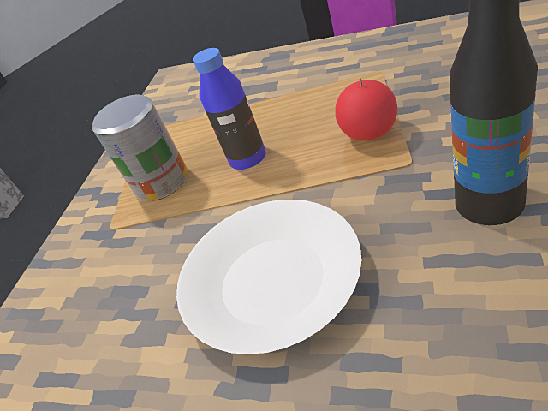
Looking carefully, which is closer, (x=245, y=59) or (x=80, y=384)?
(x=80, y=384)

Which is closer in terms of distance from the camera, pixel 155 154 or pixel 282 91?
pixel 155 154

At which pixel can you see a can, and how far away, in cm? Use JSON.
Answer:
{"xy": [140, 147], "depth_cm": 54.2}

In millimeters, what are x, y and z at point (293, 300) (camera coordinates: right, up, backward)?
(17, -84, -429)

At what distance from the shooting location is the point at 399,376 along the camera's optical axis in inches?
14.09

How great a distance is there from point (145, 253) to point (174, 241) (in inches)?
1.36

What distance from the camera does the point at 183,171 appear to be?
1.969 ft

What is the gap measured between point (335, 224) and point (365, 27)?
59.63 inches

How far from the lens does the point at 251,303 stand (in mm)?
439

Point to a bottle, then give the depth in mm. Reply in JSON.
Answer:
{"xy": [229, 110], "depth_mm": 535}

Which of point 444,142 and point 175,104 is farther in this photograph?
point 175,104

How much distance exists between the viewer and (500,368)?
34.2 cm

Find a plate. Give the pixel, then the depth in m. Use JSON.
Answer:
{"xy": [269, 276], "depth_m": 0.456}

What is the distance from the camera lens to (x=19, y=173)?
231.3cm

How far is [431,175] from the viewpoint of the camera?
0.50 m

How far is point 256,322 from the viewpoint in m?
0.42

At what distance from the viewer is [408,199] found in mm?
482

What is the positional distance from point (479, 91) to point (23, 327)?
486 mm

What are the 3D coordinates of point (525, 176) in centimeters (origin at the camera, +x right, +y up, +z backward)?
(20.9, 2.4, -40.3)

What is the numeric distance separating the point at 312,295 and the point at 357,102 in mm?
219
